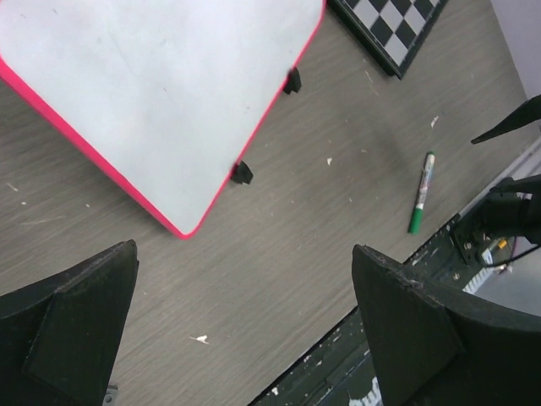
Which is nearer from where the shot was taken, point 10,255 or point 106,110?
point 106,110

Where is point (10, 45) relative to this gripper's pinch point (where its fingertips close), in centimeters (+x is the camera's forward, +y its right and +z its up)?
(0.3, -10.2, 8.8)

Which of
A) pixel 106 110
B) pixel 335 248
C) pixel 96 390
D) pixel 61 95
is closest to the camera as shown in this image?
pixel 96 390

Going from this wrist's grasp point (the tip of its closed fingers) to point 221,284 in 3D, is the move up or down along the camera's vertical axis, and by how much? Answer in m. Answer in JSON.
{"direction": "down", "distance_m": 0.075}

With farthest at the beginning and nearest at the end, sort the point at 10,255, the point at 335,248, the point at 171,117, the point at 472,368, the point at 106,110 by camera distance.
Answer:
1. the point at 335,248
2. the point at 10,255
3. the point at 171,117
4. the point at 106,110
5. the point at 472,368

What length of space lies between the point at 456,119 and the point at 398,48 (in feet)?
0.59

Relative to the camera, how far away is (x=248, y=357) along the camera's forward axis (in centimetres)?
42.7

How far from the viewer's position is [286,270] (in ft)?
1.51

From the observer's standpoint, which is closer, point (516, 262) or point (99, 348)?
point (99, 348)

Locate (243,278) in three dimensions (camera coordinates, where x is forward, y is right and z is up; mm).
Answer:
(432, -33, -90)

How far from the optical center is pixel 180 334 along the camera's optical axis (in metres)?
0.39

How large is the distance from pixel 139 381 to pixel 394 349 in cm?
34.1

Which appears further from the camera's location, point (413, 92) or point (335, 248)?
point (413, 92)

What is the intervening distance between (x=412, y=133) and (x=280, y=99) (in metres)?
0.24

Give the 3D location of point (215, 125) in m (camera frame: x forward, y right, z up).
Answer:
(0.341, -0.052, 0.072)

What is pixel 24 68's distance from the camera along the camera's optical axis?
0.16m

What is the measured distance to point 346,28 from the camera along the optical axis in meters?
0.54

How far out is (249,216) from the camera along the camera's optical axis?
0.44 m

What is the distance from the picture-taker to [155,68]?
24.0 cm

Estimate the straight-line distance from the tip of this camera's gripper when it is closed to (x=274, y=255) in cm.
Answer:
30.9

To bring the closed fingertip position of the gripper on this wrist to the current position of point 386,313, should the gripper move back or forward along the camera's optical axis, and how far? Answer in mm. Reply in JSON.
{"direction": "back", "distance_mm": 34}

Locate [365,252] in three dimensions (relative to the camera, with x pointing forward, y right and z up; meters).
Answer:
(0.137, 0.035, -0.018)

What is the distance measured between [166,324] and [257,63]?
28.8 centimetres

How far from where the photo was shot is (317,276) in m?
0.48

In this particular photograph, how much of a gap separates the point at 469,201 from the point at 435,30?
0.976 ft

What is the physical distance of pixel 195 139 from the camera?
1.043 feet

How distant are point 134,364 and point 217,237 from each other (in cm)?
15.9
